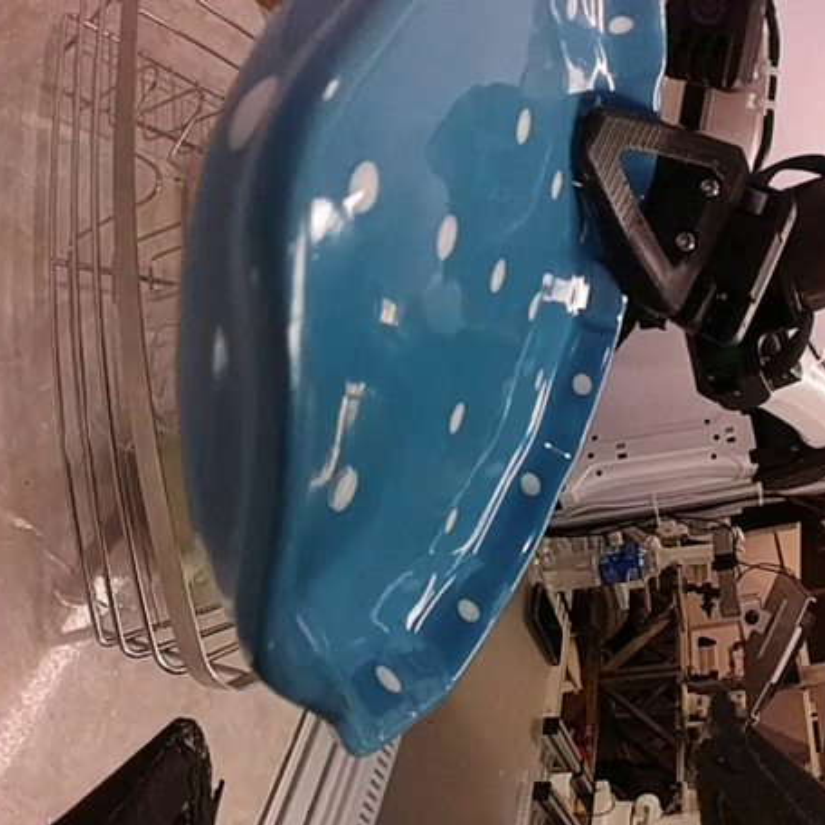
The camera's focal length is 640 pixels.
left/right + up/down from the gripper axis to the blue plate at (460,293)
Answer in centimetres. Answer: right by 0.3 cm; up by 5.3 cm
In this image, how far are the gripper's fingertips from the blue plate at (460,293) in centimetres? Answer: 9.7 cm
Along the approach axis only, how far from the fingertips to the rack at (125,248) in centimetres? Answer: 16.9 cm
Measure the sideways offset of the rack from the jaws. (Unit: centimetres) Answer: left by 12.4 cm
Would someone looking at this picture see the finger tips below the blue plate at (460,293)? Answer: yes
